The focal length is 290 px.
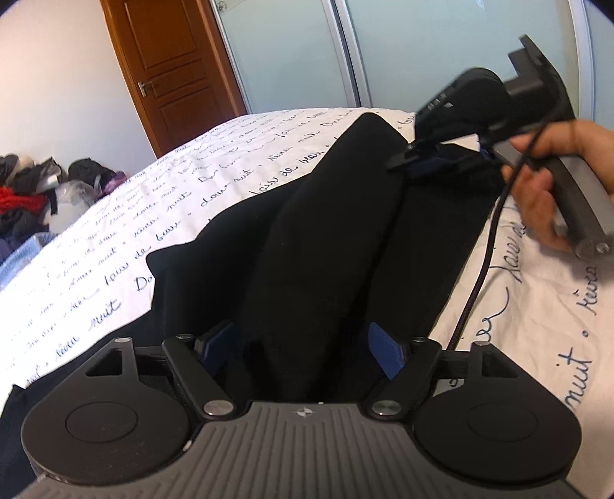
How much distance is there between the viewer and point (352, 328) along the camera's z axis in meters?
0.148

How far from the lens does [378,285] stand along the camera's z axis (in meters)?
0.164

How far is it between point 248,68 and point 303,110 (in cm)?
88.0

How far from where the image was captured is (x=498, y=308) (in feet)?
0.418

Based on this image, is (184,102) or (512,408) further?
(184,102)

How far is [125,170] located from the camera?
1.898 meters

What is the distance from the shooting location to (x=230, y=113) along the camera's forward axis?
2288mm

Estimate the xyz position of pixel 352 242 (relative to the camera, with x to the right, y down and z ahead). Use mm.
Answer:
(30, -9, 173)

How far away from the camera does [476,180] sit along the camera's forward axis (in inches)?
7.51

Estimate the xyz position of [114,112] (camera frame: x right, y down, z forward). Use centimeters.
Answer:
(-150.7, -115.7, 166.4)

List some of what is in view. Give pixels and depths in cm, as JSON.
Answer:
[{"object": "bed", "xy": [161, 215], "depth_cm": 35.4}]

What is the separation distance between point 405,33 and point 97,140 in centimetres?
221.9

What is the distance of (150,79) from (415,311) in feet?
8.257

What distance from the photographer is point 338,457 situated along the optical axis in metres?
0.045

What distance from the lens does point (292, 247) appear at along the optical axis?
0.555ft

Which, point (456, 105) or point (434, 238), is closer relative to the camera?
point (456, 105)

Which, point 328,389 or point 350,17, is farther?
point 350,17

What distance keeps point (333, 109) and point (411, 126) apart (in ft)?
0.658
